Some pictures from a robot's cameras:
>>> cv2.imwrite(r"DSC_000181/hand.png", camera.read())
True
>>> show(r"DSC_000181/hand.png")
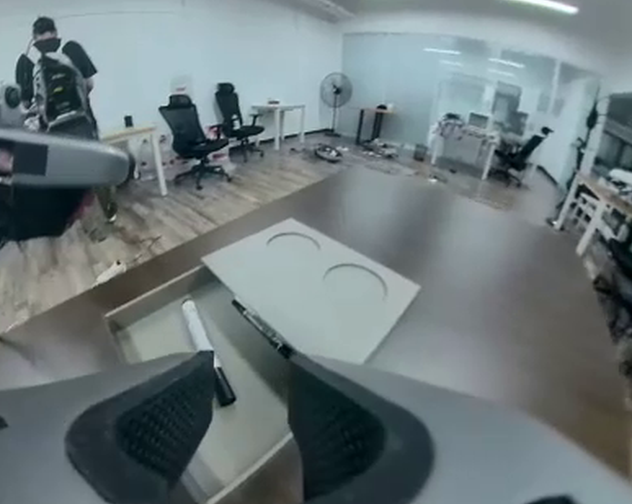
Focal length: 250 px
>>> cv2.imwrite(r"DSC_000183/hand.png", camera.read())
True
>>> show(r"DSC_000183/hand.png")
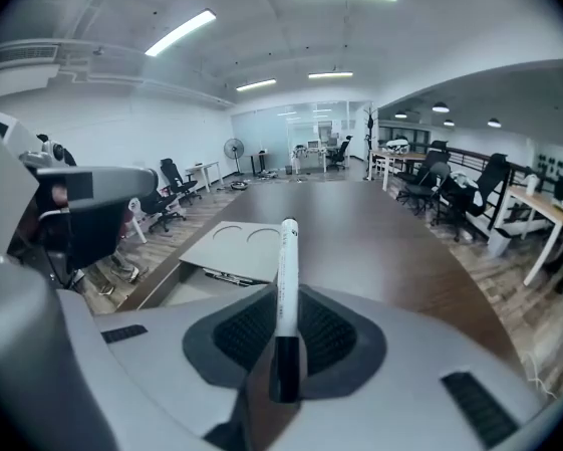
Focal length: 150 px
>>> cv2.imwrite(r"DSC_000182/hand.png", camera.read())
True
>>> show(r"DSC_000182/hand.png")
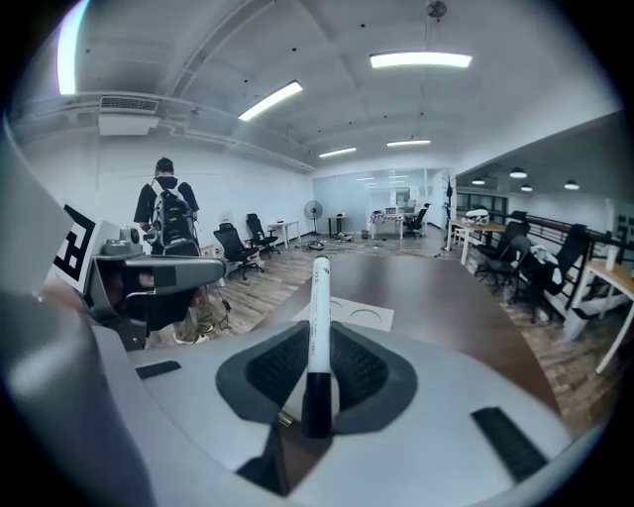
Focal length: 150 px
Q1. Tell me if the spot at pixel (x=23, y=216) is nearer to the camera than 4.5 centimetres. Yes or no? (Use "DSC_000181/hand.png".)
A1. no

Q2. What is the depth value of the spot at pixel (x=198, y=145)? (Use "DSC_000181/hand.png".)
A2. The camera is 229 centimetres from the spot at pixel (x=198, y=145).

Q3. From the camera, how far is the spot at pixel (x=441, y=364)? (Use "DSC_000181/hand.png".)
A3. 29 centimetres from the camera.

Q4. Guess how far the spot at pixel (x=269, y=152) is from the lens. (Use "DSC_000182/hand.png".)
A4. It's about 338 centimetres away.

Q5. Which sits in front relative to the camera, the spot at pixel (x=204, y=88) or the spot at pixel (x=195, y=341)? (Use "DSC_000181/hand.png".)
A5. The spot at pixel (x=195, y=341) is closer to the camera.

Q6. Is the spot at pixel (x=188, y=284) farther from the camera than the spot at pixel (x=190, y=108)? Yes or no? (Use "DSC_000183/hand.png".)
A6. no

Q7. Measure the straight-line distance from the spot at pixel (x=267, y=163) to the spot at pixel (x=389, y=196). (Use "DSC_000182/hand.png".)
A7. The distance is about 408 centimetres.

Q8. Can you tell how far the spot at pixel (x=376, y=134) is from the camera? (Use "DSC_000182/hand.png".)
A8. Roughly 404 centimetres.

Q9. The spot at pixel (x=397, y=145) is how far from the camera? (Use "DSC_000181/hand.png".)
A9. That's 493 centimetres.

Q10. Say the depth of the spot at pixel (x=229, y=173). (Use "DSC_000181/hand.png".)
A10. I'd estimate 287 centimetres.

